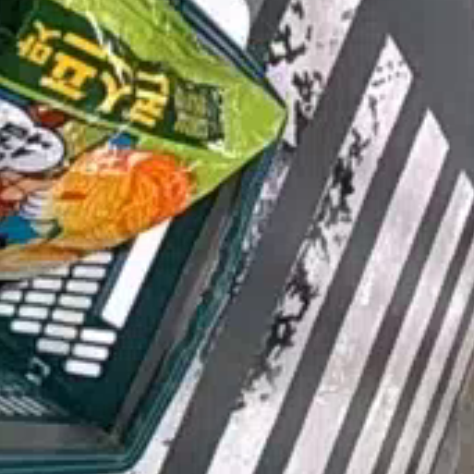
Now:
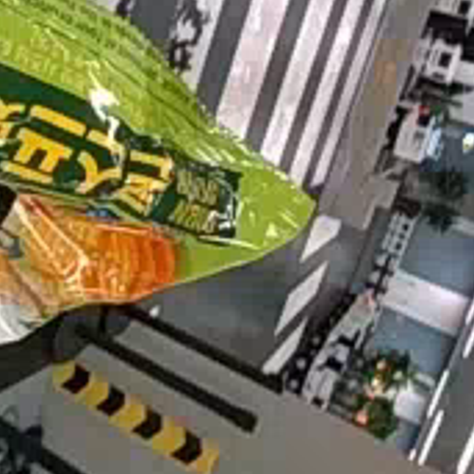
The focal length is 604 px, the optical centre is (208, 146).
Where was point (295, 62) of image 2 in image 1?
[403, 335]
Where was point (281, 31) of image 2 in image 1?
[391, 304]
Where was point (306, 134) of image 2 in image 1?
[410, 420]
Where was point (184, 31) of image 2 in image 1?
[290, 306]
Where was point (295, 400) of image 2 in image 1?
out of view
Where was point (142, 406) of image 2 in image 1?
out of view
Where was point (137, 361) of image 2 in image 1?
out of view
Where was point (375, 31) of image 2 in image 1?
out of view
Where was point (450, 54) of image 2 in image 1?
out of view
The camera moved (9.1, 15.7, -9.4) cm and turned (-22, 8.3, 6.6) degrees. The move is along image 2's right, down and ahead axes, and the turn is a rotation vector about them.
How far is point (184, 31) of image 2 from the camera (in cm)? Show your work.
In image 1: (290, 306)
Lens distortion: small
With the camera's turn undone = (290, 306) rotated by (22, -8.3, -6.6) degrees = (204, 65)
Shift in y = 65 - 31 = 34 px
Pixels from centre = 65 - 146 = -81 px
Depth = (focal length * move down - pixels from centre * move ahead) / shift = (604 * 15.7 - (-81) * (-9.4)) / 34 = (9482.8 - 761.4) / 34 = 8721.4 / 34 = 256.5 cm
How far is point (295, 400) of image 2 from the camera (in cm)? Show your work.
In image 1: out of view, so can't triangulate
Depth by eye ~ 296.3 cm
